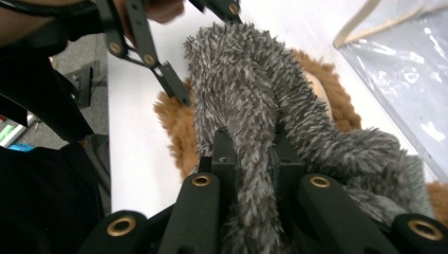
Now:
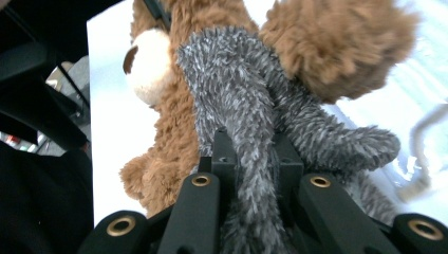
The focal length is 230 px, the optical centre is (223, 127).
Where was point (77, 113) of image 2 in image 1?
[72, 95]
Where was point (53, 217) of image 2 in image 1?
[52, 227]
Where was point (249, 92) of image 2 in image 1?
moved
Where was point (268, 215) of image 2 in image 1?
moved
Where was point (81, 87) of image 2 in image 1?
[79, 67]
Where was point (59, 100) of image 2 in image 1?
[54, 79]
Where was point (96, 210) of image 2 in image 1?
hidden
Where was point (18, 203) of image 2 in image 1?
[12, 210]
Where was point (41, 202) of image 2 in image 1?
[39, 208]
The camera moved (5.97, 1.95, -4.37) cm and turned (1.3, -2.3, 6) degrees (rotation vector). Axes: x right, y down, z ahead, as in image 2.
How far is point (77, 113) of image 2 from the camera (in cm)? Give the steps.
Same point in image 1: (72, 95)
Lens distortion: small
With the camera's turn undone = (72, 95) rotated by (-1.3, 2.3, -6) degrees = (83, 116)
Parallax in x = 83 − 77 = 6 px, too small to triangulate
Depth by eye ≈ 133.0 cm
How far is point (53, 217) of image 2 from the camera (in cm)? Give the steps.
Same point in image 1: (52, 227)
Lens distortion: small
With the camera's turn undone = (52, 227) rotated by (-1.3, 2.3, -6) degrees = (75, 247)
Parallax in y = 247 − 217 = 30 px
Pixels from centre = 247 − 127 = 120 px
Depth = (focal length × move down − pixels from centre × move ahead) / parallax = (230 × 1.95 − 120 × (-4.37)) / 30 = (448.5 − (-524.4)) / 30 = 972.9 / 30 = 32.4 cm
